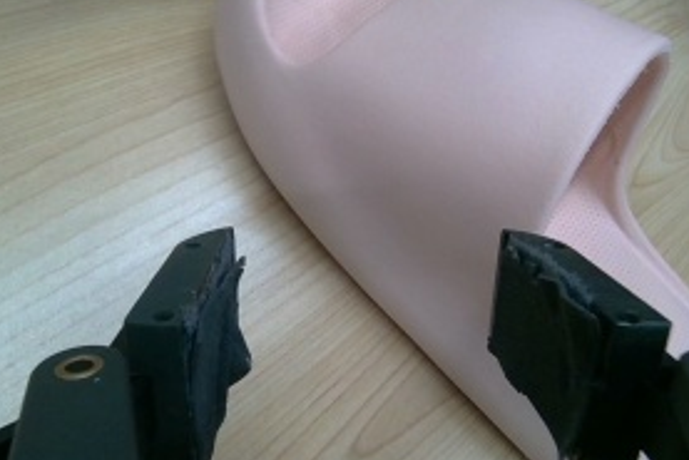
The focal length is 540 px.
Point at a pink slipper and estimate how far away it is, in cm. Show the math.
Pixel: (439, 90)
Endpoints: (382, 308), (661, 37)
Size in pixels = √((661 − 382)² + (308 − 37)²) = 389 px
Physical size ≈ 10.7 cm
Depth = focal length × physical size ÷ size in pixels = 540 × 10.7 ÷ 389 = 14.9 cm
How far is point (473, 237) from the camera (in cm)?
14.6
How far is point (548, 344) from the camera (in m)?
0.086
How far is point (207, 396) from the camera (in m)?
0.082
